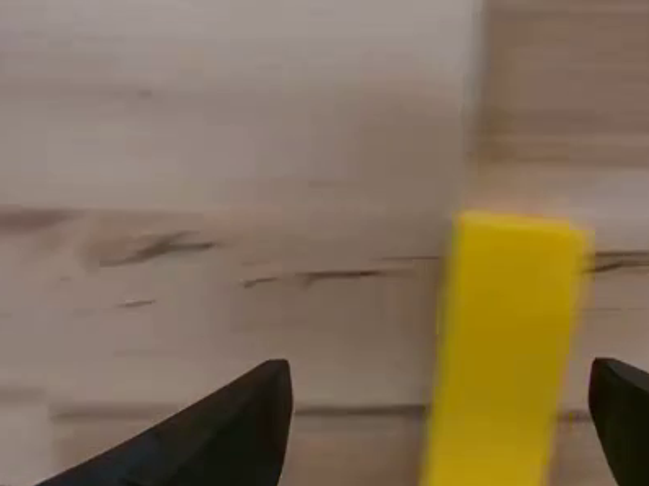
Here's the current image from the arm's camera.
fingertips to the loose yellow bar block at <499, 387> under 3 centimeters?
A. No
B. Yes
B. Yes
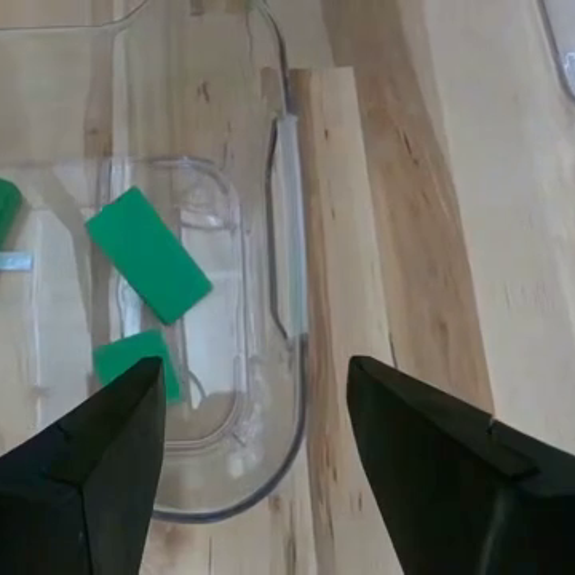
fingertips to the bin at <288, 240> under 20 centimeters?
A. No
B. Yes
B. Yes
